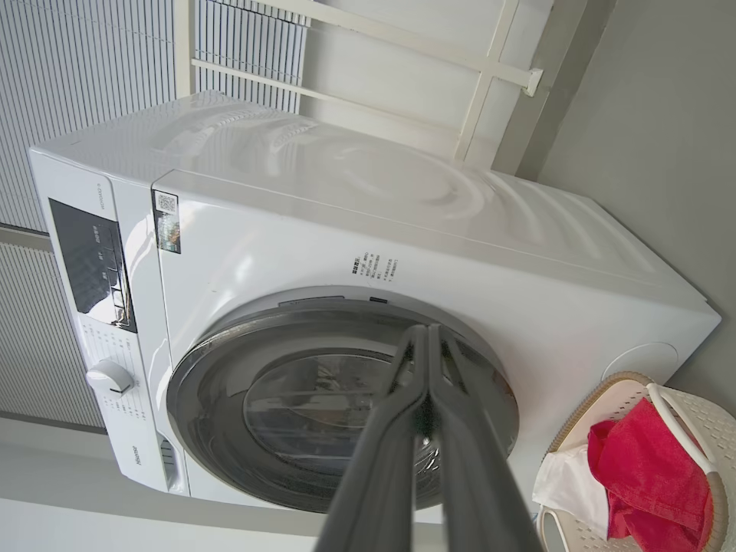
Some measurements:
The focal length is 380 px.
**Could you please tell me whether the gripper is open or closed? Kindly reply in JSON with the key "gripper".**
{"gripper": "closed"}

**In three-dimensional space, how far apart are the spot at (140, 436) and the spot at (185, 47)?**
approximately 107.3 cm

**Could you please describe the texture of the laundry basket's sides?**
Perforated with small holes

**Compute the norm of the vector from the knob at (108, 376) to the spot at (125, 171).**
approximately 29.4 cm

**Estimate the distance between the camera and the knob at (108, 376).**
approximately 54.4 cm

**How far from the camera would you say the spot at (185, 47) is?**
approximately 118.0 cm

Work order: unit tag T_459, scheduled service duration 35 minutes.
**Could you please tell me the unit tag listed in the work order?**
T_459

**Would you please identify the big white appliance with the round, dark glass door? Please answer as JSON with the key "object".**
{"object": "washing machine"}

